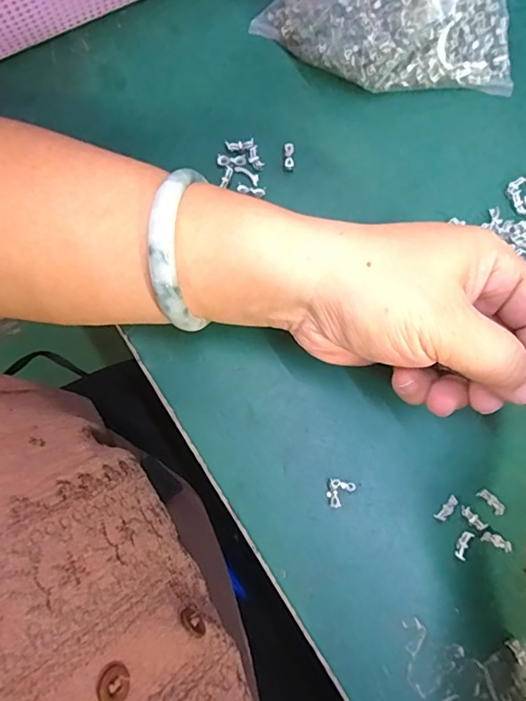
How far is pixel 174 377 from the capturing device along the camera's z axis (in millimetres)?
254

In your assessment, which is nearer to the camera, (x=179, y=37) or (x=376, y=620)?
(x=376, y=620)

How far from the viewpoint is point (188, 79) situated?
288mm

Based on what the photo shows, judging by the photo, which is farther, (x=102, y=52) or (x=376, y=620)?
(x=102, y=52)

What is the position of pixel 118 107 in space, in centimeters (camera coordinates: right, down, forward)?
(-8.0, -13.5, 28.4)

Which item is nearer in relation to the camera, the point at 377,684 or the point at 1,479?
the point at 1,479

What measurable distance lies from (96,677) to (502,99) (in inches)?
13.29

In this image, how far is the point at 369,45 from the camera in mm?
259

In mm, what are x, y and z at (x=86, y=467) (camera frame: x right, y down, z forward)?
(-70, 47, 204)

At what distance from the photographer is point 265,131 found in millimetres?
281

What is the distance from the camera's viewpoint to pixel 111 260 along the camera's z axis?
0.668ft

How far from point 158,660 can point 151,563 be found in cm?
3.4

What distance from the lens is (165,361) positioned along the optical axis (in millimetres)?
256

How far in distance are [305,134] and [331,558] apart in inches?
8.70

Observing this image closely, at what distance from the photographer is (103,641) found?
6.73 inches

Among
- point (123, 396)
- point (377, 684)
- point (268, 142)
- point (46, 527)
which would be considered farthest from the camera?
point (123, 396)

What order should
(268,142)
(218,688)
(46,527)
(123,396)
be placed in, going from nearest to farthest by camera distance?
(46,527), (218,688), (268,142), (123,396)

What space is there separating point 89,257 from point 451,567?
0.21 meters

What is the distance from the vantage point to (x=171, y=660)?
0.19 m

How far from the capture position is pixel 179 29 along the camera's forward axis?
0.30m

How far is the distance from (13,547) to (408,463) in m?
0.17

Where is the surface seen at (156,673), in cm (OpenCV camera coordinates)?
(-3.9, 11.9, 18.7)

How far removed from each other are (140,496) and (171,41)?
25.2 centimetres
